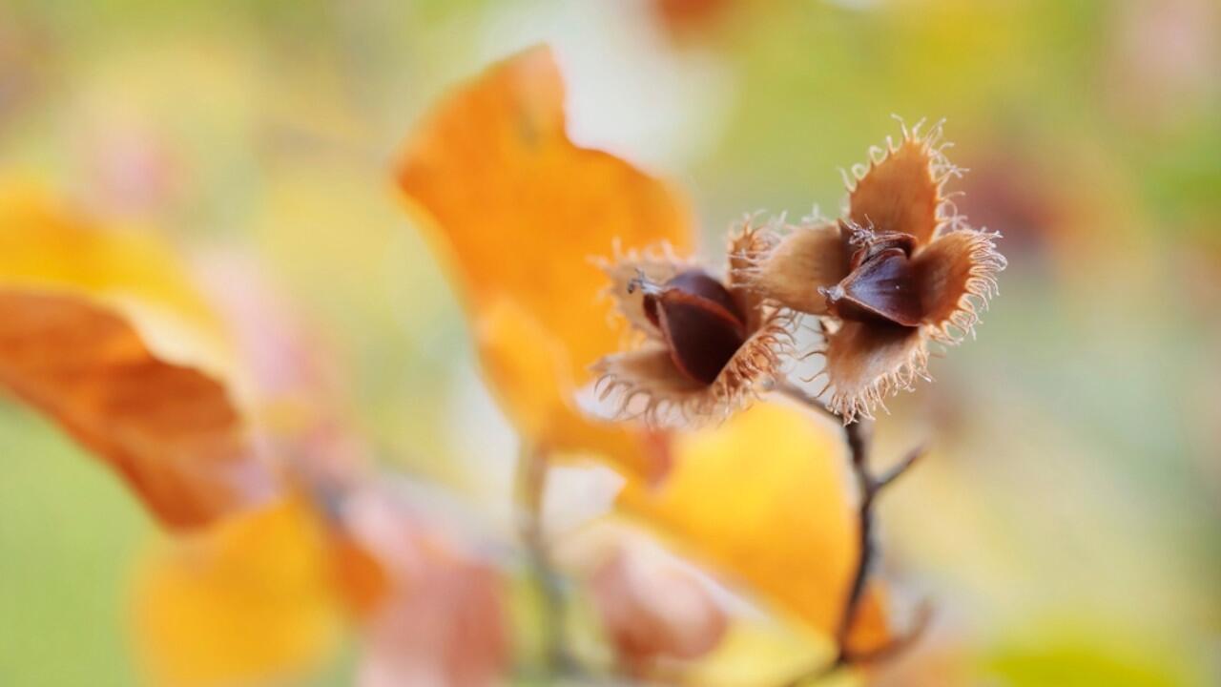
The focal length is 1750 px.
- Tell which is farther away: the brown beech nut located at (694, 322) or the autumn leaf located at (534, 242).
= autumn leaf
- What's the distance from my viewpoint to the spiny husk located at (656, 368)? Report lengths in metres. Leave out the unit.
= 0.253
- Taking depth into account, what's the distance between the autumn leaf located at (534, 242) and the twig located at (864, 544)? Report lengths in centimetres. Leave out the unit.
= 8.7
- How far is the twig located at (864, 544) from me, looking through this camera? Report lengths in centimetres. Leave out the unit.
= 26.6
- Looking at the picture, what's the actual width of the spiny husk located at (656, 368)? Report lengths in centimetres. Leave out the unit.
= 2.9
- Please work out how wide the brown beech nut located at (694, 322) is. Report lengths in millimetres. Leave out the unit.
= 11
